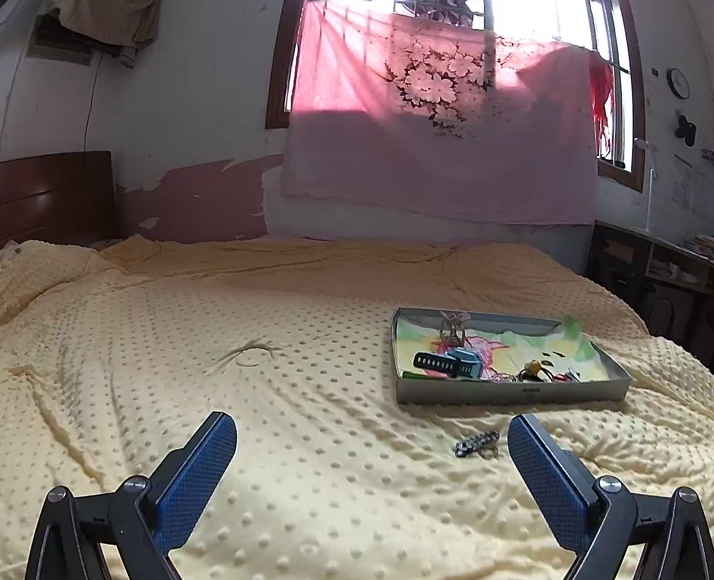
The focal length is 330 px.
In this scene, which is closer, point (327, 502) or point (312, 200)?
point (327, 502)

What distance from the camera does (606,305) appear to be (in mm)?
677

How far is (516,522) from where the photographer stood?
188mm

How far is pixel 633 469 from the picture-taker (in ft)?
0.692

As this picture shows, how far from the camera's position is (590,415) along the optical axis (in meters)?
0.293

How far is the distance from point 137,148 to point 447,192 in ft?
4.880

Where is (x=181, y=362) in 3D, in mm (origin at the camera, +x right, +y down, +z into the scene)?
(-255, 98, 413)

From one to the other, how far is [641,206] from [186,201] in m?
2.205

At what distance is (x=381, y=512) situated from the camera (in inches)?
8.27

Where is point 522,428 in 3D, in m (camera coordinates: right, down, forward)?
(0.055, 0.045, 0.091)

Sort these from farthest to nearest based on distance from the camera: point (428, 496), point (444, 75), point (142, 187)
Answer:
point (142, 187)
point (444, 75)
point (428, 496)

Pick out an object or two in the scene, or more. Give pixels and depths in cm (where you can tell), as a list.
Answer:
- dark desk (664, 267)
- yellow dotted bedspread (271, 376): 39.2 cm
- shallow grey tray (509, 393): 34.0 cm
- dark chain bracelet (476, 443)
- dark strap (447, 362): 34.7 cm

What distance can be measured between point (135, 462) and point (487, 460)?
338mm

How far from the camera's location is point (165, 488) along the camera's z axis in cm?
6.1

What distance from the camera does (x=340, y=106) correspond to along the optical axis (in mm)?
1168

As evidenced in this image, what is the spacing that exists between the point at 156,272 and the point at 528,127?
152.7cm

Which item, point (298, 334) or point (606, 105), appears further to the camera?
point (606, 105)

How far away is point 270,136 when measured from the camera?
4.020 feet
